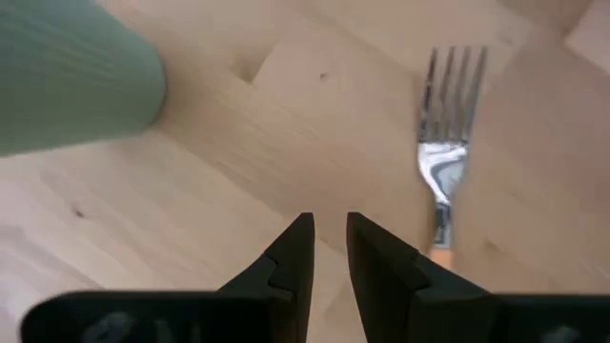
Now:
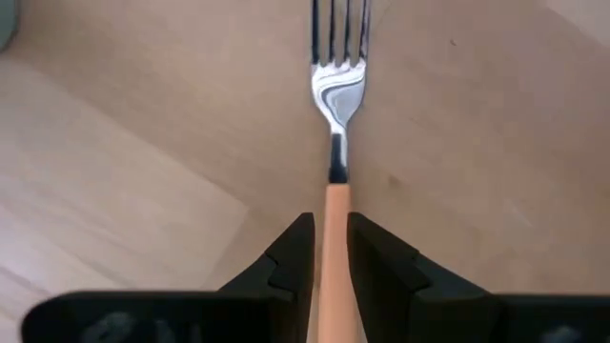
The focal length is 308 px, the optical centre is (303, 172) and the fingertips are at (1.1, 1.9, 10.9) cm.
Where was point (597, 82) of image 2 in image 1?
out of view
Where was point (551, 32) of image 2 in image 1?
out of view
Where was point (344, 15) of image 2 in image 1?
[452, 106]
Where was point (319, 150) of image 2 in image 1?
[426, 219]
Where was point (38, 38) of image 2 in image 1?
[177, 116]
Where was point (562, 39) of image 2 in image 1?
out of view
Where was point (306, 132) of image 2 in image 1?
[413, 203]
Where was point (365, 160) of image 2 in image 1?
[467, 229]
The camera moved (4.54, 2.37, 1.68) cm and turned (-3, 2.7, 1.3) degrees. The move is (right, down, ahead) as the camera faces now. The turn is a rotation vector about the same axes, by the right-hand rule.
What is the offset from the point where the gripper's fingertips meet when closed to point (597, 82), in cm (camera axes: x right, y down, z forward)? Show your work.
Match in image 1: out of view, so can't triangulate
Depth by eye ≈ 13.0 cm
Right of the camera = (x − centre x) × depth ÷ focal length = (597 − 303) × 13.0 ÷ 308 = 12.4 cm
Down from the camera = (y − centre y) × depth ÷ focal length = (82 − 172) × 13.0 ÷ 308 = -3.8 cm
Offset = (right, down, depth) − fingertips = (12.4, -3.8, 13.0) − (1.1, 1.9, 10.9) = (11.3, -5.7, 2.1) cm
Would the fingertips close on that exact spot? no
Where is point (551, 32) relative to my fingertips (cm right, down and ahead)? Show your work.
Match in image 1: out of view, so can't triangulate
Depth by eye ≈ 12.7 cm
Right of the camera = (x − centre x) × depth ÷ focal length = (551 − 303) × 12.7 ÷ 308 = 10.2 cm
Down from the camera = (y − centre y) × depth ÷ focal length = (32 − 172) × 12.7 ÷ 308 = -5.8 cm
Offset = (right, down, depth) − fingertips = (10.2, -5.8, 12.7) − (1.1, 1.9, 10.9) = (9.1, -7.7, 1.8) cm
Would the fingertips close on that exact spot? no
